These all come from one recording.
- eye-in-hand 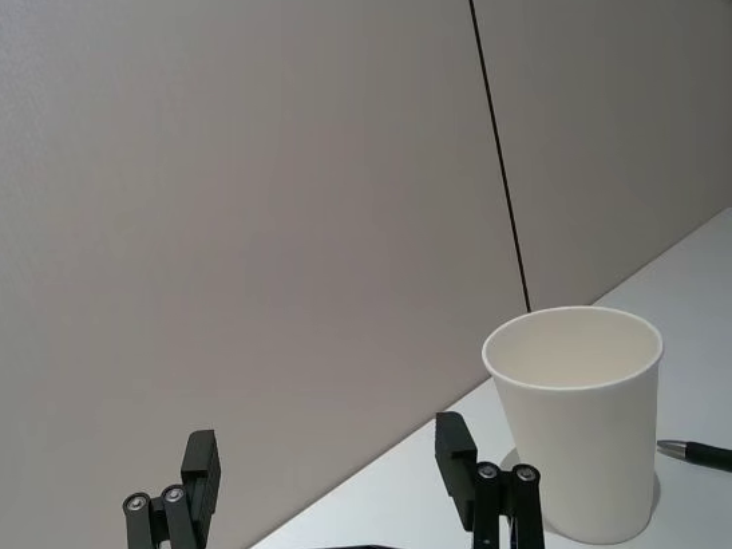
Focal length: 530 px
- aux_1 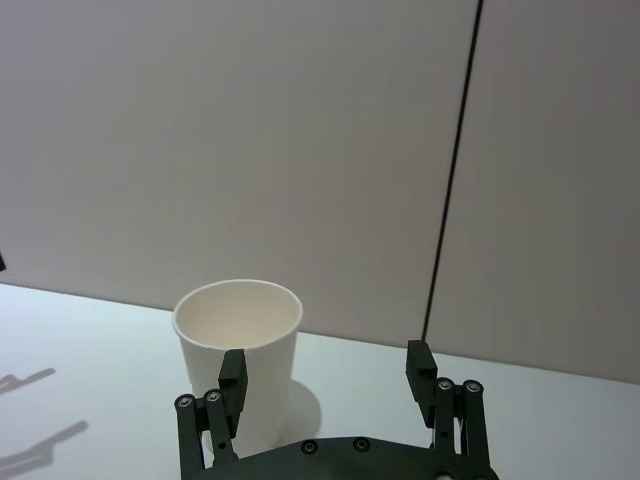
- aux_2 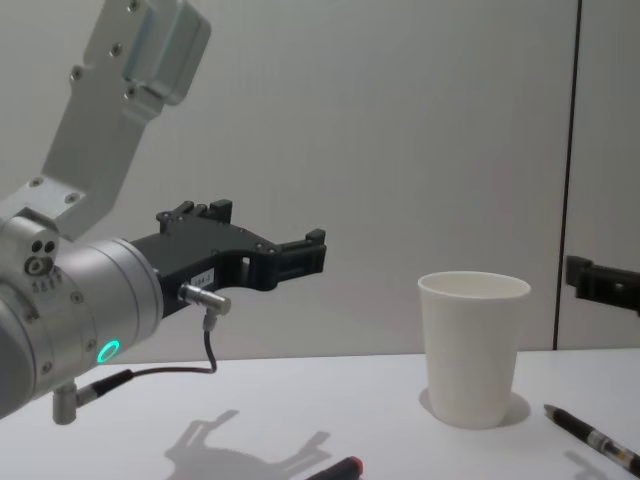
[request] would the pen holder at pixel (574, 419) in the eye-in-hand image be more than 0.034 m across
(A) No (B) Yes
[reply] B
